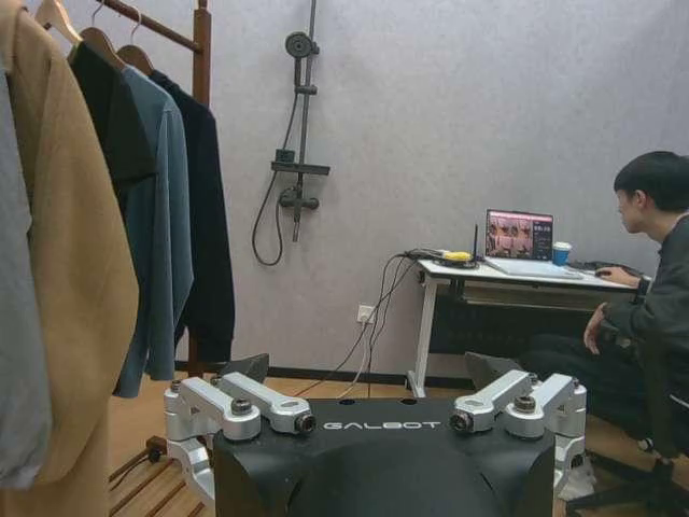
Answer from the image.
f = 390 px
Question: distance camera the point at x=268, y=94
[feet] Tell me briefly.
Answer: The point at x=268, y=94 sits about 5.6 feet away.

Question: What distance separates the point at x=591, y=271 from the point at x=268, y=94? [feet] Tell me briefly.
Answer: I'd say 5.3 feet.

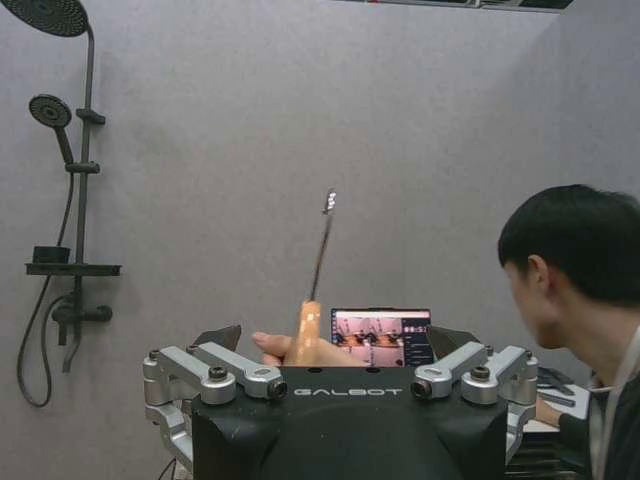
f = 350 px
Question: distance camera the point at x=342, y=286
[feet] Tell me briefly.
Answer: The point at x=342, y=286 sits about 3.9 feet away.

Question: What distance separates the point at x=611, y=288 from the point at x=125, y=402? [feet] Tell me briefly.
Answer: I'd say 4.4 feet.

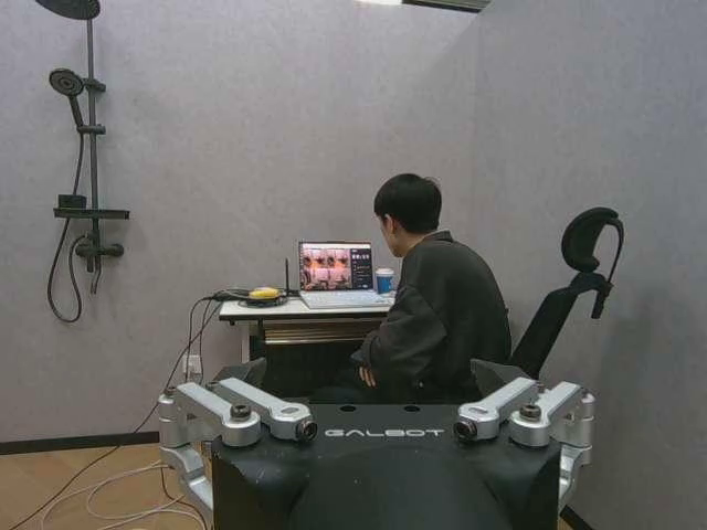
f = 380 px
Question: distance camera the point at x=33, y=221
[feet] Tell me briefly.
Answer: The point at x=33, y=221 sits about 5.0 feet away.

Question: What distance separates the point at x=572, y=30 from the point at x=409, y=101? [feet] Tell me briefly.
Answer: I'd say 2.3 feet.

